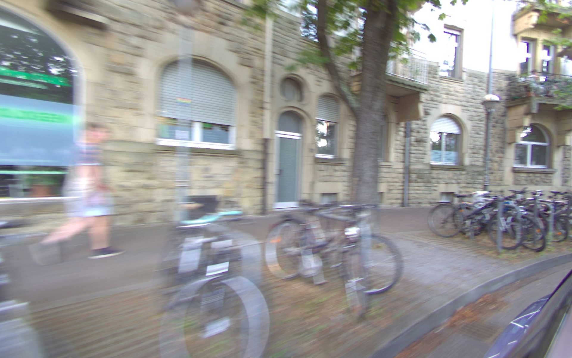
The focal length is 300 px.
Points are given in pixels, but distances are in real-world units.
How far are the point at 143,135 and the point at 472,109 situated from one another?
12728 mm

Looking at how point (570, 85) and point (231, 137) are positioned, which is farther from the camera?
point (570, 85)

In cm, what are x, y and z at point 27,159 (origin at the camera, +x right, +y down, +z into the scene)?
(-439, -27, 510)

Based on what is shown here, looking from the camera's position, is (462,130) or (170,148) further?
(462,130)

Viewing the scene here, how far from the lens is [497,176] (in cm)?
1305

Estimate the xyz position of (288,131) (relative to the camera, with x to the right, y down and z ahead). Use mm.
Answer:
(183, -1281, 8926)

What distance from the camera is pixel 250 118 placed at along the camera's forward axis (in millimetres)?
7827

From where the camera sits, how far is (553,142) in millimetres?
13787

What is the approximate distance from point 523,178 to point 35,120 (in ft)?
56.6

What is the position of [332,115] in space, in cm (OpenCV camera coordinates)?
(167, -194, 991)

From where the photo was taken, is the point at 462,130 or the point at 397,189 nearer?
the point at 397,189

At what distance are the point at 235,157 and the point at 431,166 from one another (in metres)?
8.24

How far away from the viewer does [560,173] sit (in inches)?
539

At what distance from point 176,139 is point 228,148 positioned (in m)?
1.25

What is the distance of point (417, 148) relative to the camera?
1156cm

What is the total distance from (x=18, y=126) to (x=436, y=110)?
500 inches

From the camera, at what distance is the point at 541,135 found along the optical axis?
15.1 metres

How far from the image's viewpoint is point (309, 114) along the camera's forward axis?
9142 mm

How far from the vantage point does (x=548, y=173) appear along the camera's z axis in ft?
44.4

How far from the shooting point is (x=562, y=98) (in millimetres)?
12375

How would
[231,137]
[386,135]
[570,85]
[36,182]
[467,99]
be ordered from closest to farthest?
[36,182], [231,137], [386,135], [467,99], [570,85]

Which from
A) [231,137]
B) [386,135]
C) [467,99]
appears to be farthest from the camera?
[467,99]

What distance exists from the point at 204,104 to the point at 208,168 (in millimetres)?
1541
